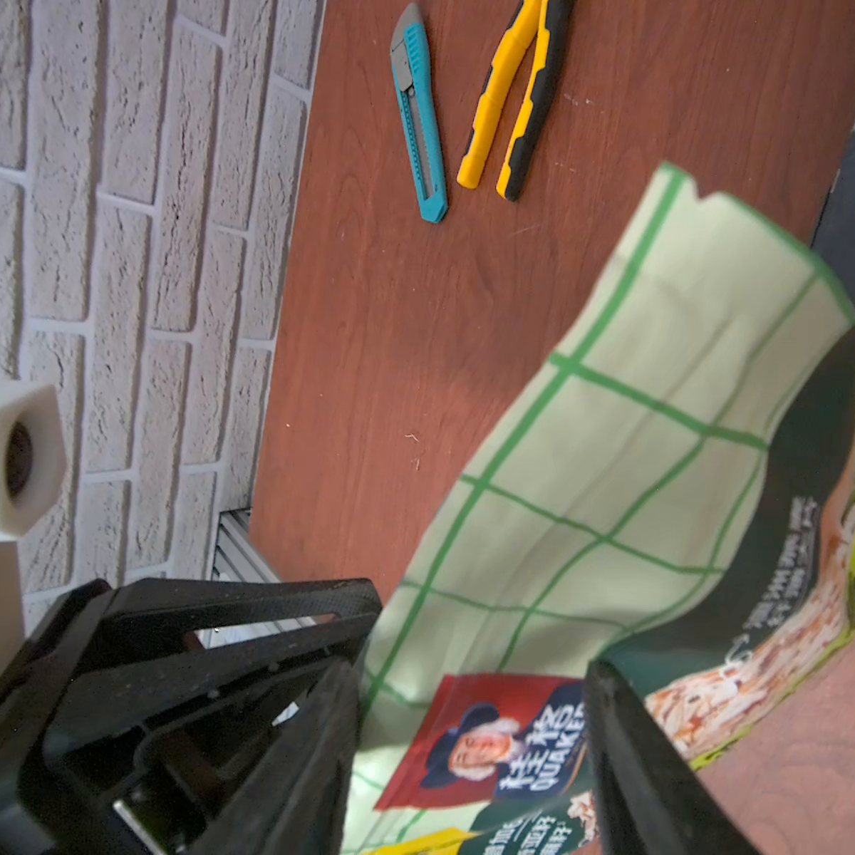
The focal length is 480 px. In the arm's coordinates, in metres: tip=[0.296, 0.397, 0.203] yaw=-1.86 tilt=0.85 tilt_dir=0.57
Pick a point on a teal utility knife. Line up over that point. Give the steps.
Teal utility knife: at (407, 40)
Where the gripper would land: (478, 693)
Offset right in the picture ≈ -0.216 m
Offset up in the picture ≈ 0.339 m
Picture right, in the arm's axes = (cos(yaw), sin(yaw)) = (cos(-1.86), sin(-1.86)) = (-0.285, -0.958)
Picture up, in the arm's axes = (-sin(yaw), cos(yaw)) = (0.958, -0.285)
Move = offset right · picture right + offset up · picture up = -0.216 · (-0.285, -0.958) + 0.339 · (0.958, -0.285) = (0.386, 0.110) m
Target = tip + move = (0.296, 0.397) + (0.386, 0.110) = (0.682, 0.507) m
Distance to move = √(0.386² + 0.110²) = 0.401 m
Lined up to begin with (within 0.02 m)? 0.401 ≥ 0.02, so no
